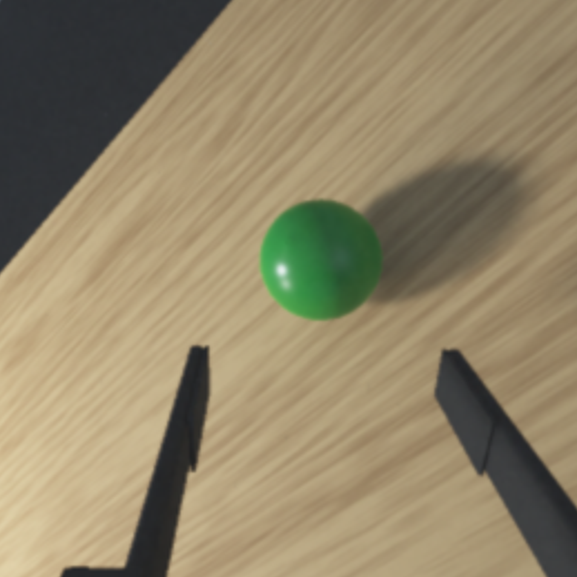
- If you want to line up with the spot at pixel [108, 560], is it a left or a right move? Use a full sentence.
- To center on the spot at pixel [108, 560], the arm must translate left.
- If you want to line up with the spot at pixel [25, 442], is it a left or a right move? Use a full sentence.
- To center on the spot at pixel [25, 442], the arm must translate left.
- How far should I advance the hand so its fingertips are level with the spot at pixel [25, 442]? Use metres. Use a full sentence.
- Projected onto the approach axis, the distance from the fingertips to the spot at pixel [25, 442] comes to 0.168 metres.
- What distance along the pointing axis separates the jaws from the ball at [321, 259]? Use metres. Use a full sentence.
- The forward distance from the fingertips along the tool axis to the ball at [321, 259] is 0.042 metres.
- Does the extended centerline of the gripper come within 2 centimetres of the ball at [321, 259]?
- No.
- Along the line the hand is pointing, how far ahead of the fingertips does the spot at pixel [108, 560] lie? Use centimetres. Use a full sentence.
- The remaining forward travel before the fingers are even with the spot at pixel [108, 560] is 6.4 centimetres.
